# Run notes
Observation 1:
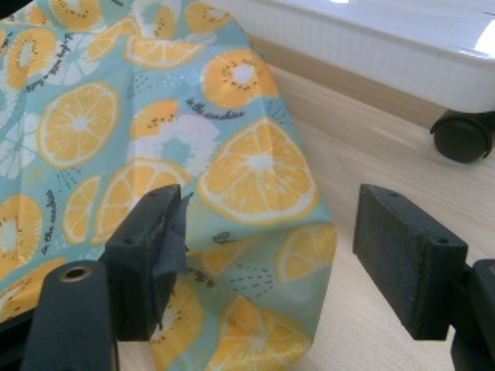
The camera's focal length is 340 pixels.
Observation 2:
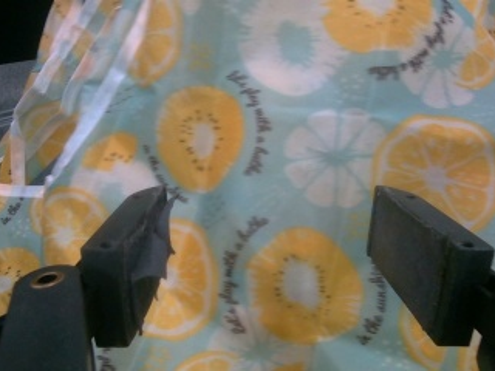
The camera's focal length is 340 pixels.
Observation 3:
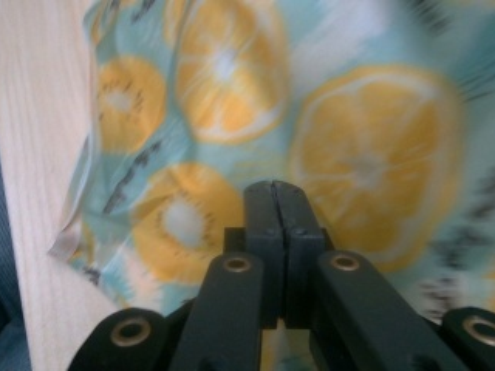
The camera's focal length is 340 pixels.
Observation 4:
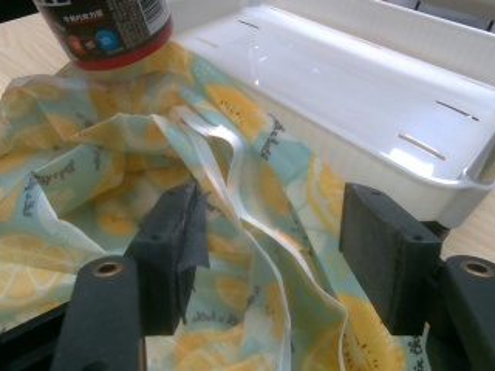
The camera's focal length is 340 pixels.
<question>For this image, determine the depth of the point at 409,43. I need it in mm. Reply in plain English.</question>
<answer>Around 339 mm.</answer>
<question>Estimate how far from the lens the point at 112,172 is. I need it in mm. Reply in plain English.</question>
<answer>210 mm from the camera.</answer>
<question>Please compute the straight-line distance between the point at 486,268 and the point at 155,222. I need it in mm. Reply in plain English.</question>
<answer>Close to 69 mm.</answer>
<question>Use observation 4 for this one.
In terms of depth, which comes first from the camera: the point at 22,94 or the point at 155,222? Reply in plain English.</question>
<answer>The point at 155,222.</answer>
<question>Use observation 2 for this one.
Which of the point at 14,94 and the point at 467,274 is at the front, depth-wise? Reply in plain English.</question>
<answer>The point at 467,274 is nearer.</answer>
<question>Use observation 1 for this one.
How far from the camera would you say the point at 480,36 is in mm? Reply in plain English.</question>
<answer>Depth: 255 mm.</answer>
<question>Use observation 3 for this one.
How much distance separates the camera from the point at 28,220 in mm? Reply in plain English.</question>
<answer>133 mm or so.</answer>
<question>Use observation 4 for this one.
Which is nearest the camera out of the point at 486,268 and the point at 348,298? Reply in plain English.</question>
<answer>The point at 486,268 is the nearer one.</answer>
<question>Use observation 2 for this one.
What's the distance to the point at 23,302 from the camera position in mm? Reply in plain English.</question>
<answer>It's about 57 mm away.</answer>
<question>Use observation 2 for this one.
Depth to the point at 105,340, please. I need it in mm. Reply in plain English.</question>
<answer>Its depth is about 70 mm.</answer>
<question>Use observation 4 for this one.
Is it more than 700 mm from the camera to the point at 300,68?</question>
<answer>No</answer>
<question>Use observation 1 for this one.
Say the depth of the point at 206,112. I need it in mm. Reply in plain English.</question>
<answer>155 mm from the camera.</answer>
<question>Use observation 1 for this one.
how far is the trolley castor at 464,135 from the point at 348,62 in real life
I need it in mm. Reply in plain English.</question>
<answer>86 mm</answer>
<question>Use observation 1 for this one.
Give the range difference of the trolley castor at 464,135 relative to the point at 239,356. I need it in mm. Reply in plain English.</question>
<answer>It's 84 mm farther away.</answer>
